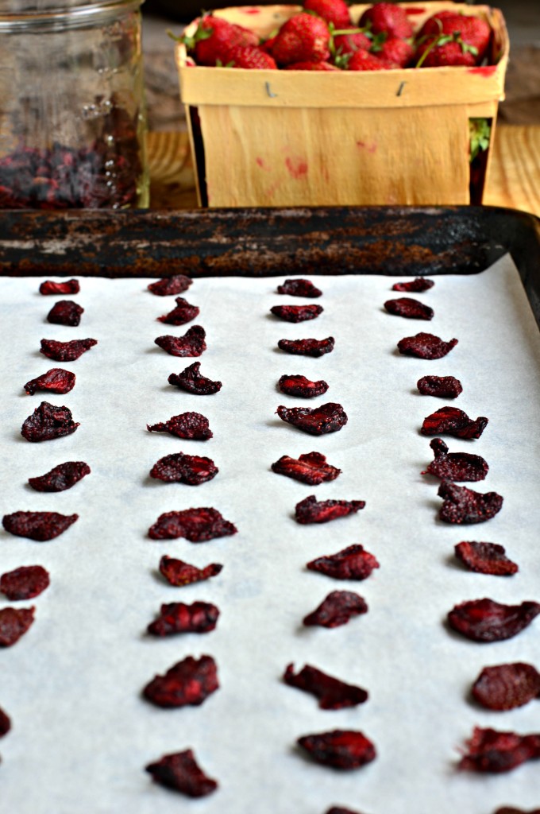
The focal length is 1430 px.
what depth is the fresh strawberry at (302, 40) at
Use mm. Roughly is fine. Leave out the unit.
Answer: 736
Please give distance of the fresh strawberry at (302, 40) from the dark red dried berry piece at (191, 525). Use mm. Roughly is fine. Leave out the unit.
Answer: 315
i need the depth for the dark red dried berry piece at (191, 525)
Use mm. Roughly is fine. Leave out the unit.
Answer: 529
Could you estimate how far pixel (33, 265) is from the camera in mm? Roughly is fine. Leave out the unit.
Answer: 692
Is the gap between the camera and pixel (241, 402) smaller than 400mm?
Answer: no
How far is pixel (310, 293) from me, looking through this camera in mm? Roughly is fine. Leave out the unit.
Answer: 675
